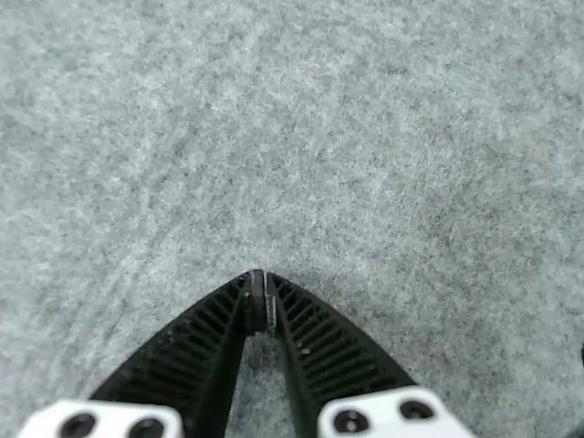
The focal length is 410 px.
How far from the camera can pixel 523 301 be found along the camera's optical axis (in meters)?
0.14

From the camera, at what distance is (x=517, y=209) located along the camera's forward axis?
0.471ft

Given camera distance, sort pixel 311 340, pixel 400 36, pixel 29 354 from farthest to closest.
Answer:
pixel 400 36 → pixel 29 354 → pixel 311 340

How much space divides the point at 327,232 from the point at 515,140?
0.07m

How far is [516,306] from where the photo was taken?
13.8 centimetres

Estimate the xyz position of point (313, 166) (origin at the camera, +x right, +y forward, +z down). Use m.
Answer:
(0.011, 0.138, -0.016)

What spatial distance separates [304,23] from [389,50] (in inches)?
1.24

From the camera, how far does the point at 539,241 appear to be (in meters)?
0.14

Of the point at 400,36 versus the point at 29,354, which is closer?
the point at 29,354

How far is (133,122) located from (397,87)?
0.296 ft

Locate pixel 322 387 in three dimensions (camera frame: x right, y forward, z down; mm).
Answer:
(8, 80, 33)

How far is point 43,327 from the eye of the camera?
12.2cm

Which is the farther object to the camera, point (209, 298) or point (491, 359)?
point (491, 359)

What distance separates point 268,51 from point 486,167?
0.280 feet

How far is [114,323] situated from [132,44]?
0.297 ft

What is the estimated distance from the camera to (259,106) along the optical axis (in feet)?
0.46

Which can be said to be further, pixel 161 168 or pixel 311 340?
pixel 161 168

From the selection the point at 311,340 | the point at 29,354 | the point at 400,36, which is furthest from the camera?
the point at 400,36

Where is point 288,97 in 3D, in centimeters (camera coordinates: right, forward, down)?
(0.3, 14.1, -4.0)

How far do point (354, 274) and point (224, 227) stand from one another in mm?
45

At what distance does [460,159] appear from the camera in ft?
0.47

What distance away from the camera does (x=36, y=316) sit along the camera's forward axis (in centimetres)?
12.3

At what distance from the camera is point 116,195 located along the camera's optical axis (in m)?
0.13
